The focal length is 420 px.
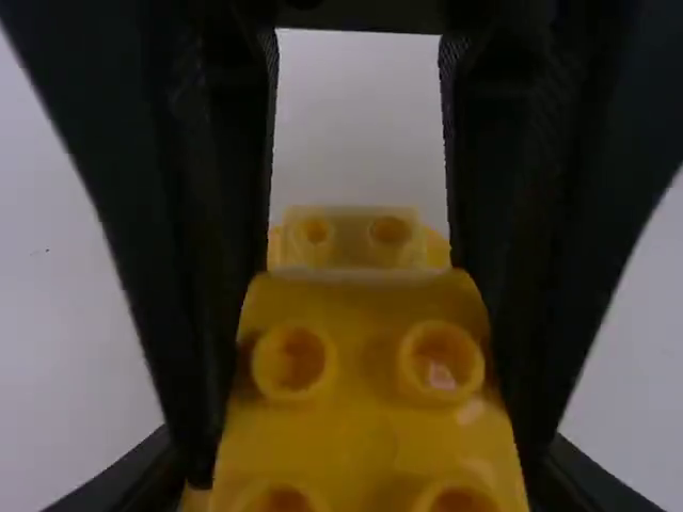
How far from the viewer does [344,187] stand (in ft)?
0.518

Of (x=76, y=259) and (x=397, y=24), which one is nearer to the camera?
(x=397, y=24)

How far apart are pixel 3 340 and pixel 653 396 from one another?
0.181 m

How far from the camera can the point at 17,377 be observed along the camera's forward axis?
11.2 centimetres

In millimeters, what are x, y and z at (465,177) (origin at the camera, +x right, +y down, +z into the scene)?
(23, -16, 82)

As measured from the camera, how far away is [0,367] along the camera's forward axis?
114 mm

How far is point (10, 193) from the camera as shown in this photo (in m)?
0.156

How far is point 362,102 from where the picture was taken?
193 mm

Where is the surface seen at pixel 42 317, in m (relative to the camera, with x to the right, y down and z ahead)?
(-0.092, 0.017, 0.123)

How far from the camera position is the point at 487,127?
81 millimetres

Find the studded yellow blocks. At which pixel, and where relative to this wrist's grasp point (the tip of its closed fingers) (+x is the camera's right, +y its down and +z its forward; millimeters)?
(365,373), offset (1, -20, -43)

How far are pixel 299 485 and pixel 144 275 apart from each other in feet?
0.097

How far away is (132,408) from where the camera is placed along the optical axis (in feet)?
0.351

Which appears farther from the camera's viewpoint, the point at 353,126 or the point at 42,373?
the point at 353,126

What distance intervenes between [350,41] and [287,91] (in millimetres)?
59

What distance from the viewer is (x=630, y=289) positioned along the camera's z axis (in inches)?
5.15

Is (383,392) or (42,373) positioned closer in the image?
(383,392)

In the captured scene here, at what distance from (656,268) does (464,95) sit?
0.334 ft
